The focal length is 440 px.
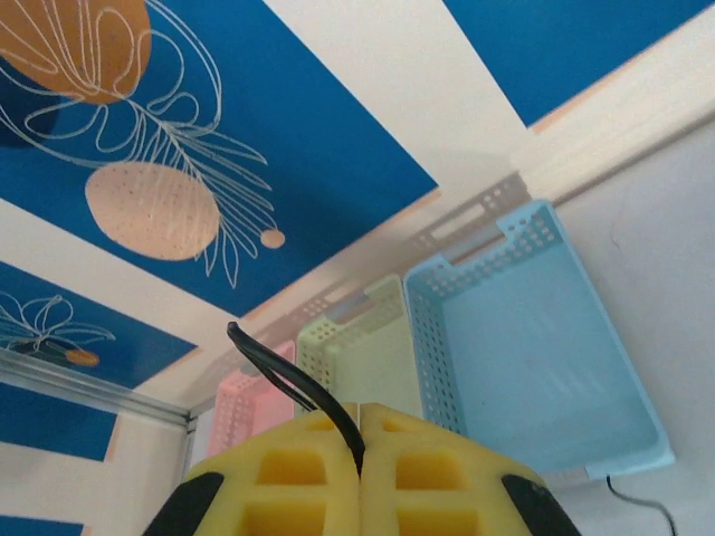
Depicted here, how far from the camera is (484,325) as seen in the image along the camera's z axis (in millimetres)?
573

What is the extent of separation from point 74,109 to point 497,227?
0.496 m

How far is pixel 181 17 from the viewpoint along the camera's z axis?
405 millimetres

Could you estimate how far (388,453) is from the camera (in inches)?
2.75

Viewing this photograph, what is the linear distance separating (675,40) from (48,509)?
3.715ft

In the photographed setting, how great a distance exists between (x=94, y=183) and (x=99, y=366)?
0.475 metres

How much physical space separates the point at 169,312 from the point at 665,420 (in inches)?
27.34

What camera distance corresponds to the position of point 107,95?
1.498 feet

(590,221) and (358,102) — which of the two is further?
(590,221)

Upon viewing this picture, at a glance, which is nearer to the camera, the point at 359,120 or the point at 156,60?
the point at 156,60

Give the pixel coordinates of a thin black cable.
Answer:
(268, 363)

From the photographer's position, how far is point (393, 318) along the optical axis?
2.232ft

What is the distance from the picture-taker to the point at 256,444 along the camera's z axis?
0.237 feet

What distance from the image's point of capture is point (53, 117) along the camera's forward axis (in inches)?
18.55

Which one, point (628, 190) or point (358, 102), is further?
point (628, 190)

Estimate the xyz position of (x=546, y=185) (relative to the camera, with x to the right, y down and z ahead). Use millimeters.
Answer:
(256, -110, 583)

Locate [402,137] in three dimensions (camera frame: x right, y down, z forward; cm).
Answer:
(5.6, -15.3, 51.6)

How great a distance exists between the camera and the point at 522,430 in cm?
47.8
